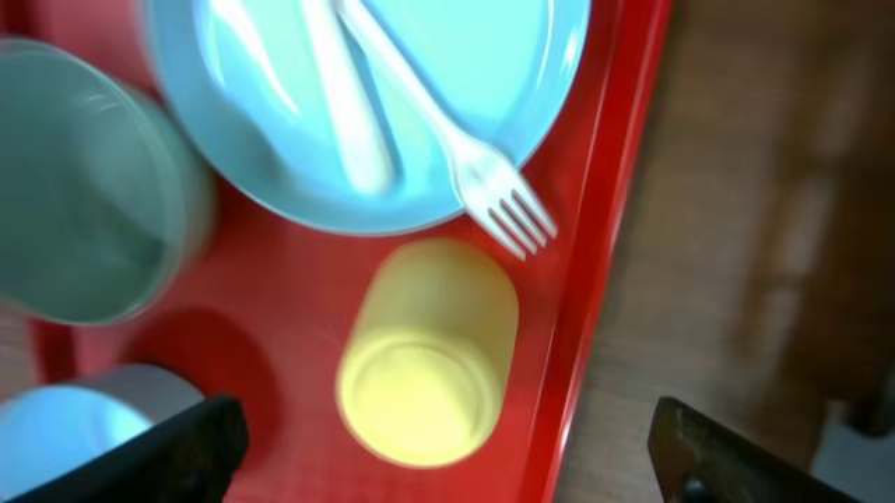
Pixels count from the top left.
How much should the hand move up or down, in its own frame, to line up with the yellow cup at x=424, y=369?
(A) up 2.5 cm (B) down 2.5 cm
B

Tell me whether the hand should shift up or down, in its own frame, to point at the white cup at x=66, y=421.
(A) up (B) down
B

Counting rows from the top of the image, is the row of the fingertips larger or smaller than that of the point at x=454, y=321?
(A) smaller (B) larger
B

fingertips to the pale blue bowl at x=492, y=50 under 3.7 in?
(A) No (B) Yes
A

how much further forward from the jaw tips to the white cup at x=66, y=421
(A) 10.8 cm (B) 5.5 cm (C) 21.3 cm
A

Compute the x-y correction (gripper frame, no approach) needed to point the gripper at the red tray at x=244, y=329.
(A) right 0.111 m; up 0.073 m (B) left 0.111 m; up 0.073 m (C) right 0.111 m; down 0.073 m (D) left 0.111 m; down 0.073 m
D

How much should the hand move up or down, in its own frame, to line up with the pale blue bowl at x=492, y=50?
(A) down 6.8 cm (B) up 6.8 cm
B

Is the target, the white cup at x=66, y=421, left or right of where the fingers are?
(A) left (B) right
A

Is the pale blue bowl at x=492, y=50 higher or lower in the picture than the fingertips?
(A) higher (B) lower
A

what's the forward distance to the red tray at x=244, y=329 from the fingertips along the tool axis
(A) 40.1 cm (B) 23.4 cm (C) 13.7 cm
C

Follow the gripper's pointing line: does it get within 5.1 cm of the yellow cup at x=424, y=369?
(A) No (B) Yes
B

